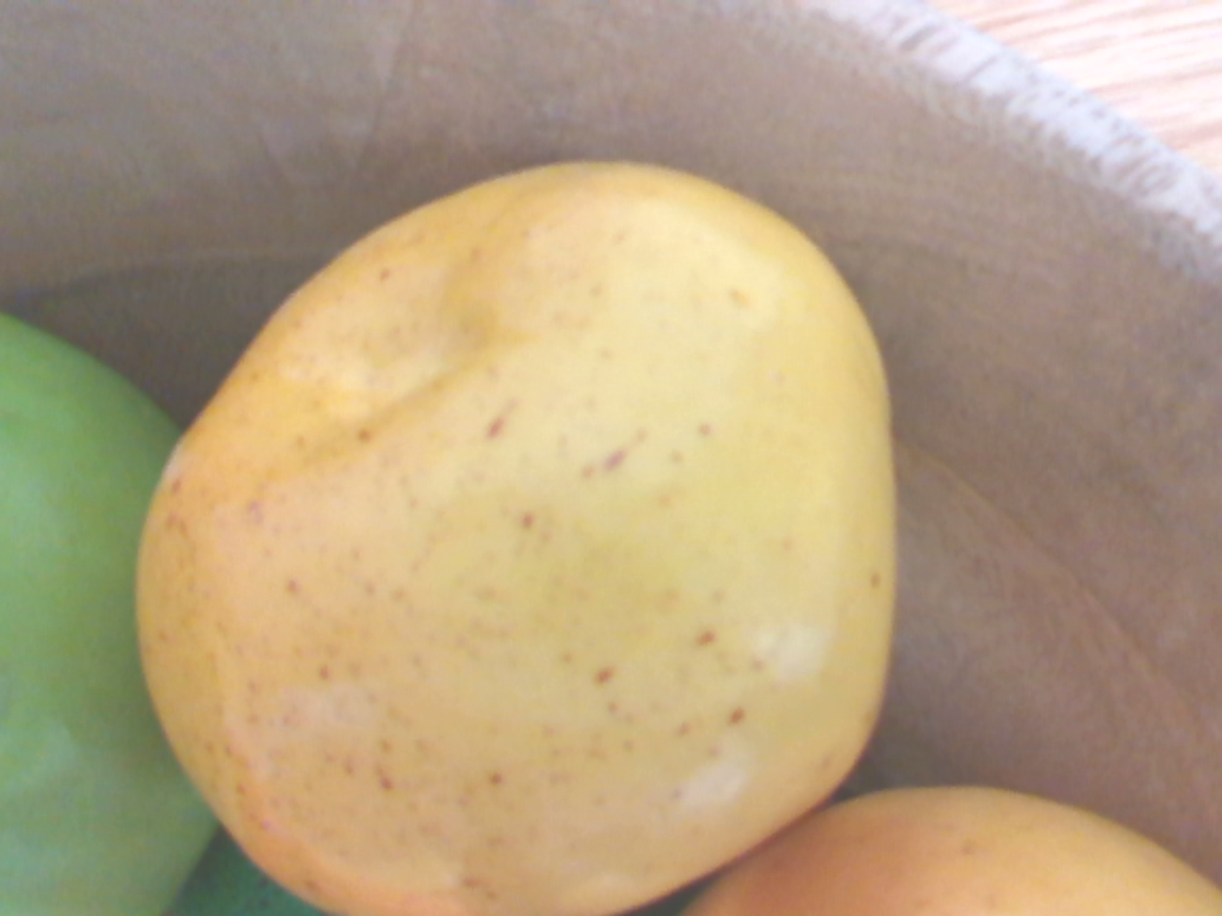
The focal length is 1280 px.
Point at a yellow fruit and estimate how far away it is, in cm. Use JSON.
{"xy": [517, 551], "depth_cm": 9.9}
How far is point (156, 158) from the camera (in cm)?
14.8
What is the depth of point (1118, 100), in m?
0.237
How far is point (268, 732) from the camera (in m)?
0.105
